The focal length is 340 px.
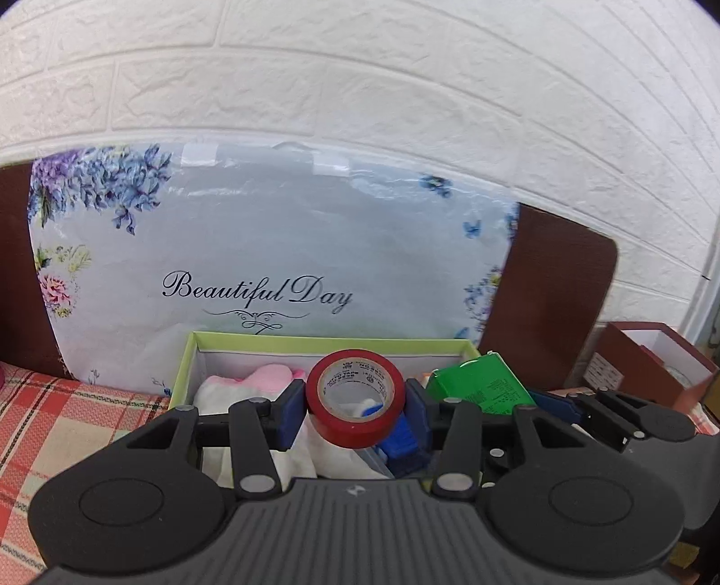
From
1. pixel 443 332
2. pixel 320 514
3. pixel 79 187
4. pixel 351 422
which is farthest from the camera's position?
pixel 443 332

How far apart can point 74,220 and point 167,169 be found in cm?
10.7

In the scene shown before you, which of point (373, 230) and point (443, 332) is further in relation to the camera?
point (443, 332)

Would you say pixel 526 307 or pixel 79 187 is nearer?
pixel 79 187

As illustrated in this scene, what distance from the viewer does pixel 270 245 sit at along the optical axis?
0.877 ft

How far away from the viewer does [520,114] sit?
26.9 cm

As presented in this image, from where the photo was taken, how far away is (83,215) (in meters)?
0.216

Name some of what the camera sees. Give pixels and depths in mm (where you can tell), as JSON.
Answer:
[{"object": "red tape roll", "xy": [356, 396]}, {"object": "open lime-green box", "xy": [315, 342], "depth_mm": 303}]

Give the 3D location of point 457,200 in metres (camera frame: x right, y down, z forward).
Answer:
(0.091, -0.093, 0.279)

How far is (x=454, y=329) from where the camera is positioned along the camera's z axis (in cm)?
34.2

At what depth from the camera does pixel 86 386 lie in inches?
11.22

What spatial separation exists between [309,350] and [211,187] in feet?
0.550

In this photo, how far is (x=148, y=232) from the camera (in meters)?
0.239

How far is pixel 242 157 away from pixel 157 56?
0.135 meters

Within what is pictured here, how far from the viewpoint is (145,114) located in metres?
0.212

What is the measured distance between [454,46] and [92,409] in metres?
0.508

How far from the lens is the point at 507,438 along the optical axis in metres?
0.088

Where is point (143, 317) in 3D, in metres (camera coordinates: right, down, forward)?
(-0.201, 0.012, 0.273)
